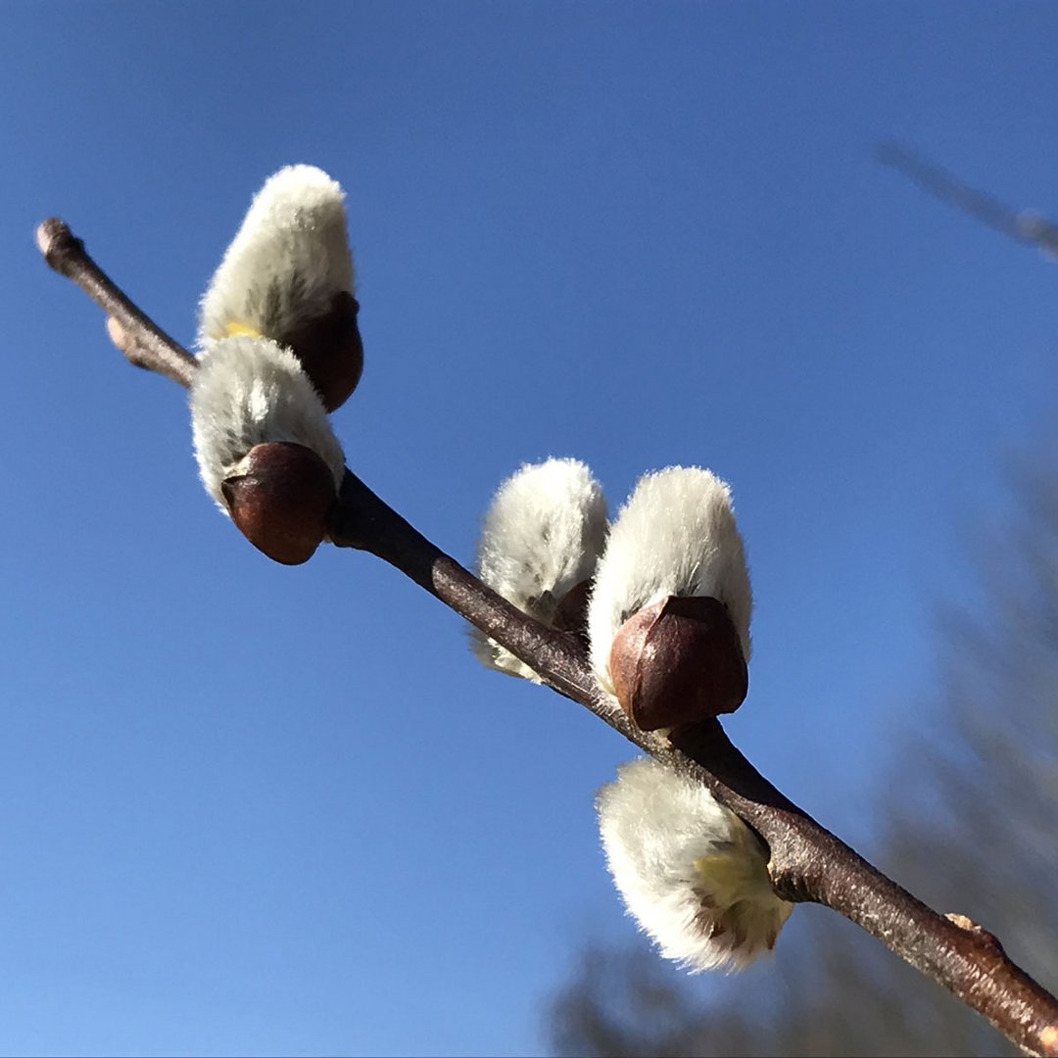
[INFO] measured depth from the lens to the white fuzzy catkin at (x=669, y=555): 0.114 m
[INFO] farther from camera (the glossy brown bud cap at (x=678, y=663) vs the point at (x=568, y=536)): the point at (x=568, y=536)
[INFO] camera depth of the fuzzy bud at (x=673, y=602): 0.113 m
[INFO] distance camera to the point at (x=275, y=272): 0.143 m
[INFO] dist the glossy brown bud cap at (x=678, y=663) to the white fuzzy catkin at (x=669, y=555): 0.008 m
